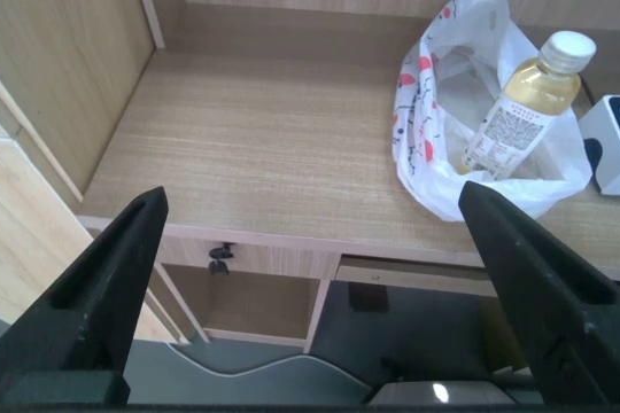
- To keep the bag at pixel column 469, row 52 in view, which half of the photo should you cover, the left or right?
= left
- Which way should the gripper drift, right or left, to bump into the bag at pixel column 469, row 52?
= right
